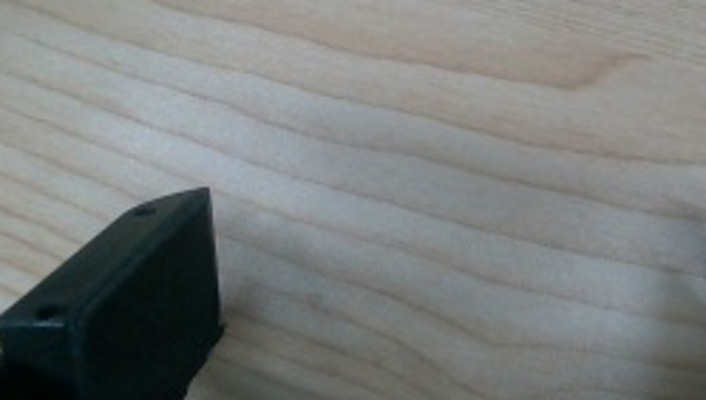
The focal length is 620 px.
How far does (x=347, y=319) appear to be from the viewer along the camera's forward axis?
101 millimetres

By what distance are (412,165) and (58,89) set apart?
0.073 meters

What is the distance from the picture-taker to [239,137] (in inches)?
4.70

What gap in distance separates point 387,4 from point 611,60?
0.048 m

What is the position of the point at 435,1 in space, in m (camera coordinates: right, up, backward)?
(0.018, 0.043, -0.132)

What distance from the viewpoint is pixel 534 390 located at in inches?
3.65

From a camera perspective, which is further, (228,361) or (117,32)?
(117,32)

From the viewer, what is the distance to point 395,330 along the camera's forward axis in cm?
9.9

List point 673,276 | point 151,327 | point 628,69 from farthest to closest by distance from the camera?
1. point 628,69
2. point 673,276
3. point 151,327

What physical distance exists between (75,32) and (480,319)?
103 millimetres

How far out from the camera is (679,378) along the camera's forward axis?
91 millimetres

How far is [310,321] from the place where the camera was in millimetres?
101

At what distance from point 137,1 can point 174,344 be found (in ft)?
0.291

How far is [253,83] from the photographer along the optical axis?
12.5 cm

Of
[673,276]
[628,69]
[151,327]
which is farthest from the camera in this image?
[628,69]

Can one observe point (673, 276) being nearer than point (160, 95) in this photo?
Yes

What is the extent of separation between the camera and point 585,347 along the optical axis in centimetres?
9.5

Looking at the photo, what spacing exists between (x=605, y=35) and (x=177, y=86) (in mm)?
88

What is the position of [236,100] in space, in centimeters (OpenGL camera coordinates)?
(-2.3, 2.0, -12.4)

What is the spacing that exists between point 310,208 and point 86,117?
0.163 feet

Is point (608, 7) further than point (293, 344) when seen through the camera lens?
Yes

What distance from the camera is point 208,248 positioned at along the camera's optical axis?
0.088m

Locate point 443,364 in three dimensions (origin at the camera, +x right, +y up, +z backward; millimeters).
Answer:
(14, -26, -96)
